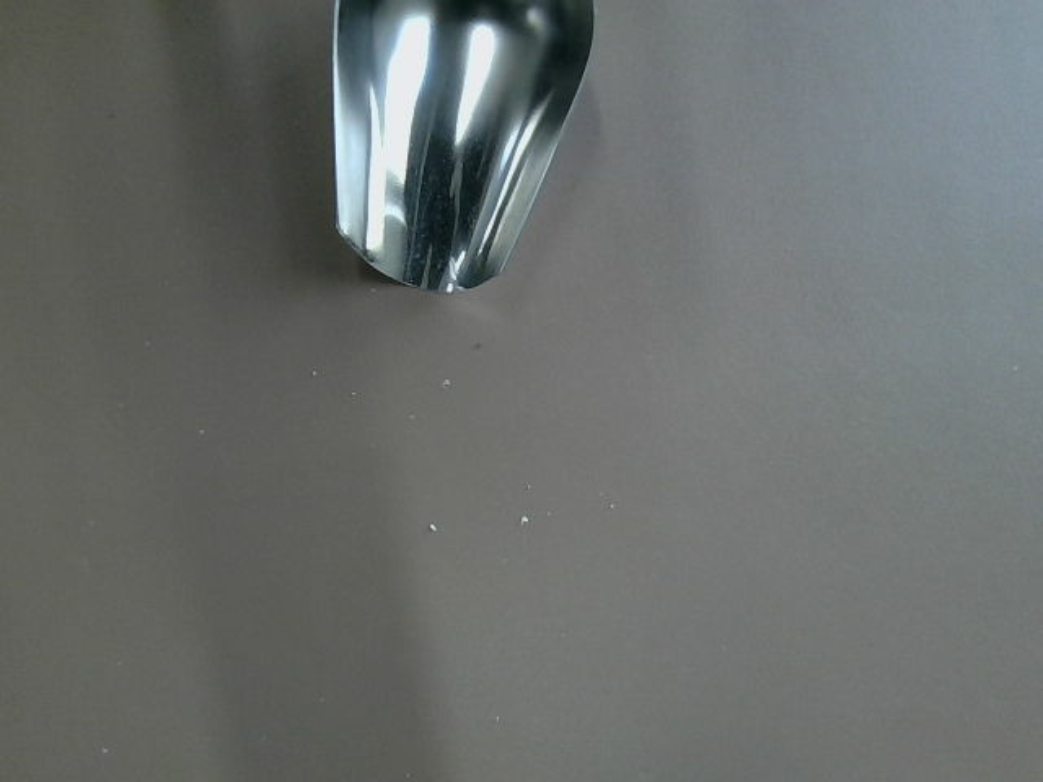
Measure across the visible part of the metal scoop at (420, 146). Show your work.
Real size: about 8.7 cm
Edges: (333, 146), (556, 146)
Apparent size = 556 - 333 = 223 px
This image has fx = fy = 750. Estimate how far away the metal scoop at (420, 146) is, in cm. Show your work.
Distance from the camera = focal length * real size / apparent size = 750 * 8.7 / 223 = 29.3 cm
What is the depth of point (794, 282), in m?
0.322
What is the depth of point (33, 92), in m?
0.316
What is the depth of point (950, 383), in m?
0.324
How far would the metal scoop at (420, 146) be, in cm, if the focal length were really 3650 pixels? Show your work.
Distance from the camera = focal length * real size / apparent size = 3650 * 8.7 / 223 = 142.4 cm
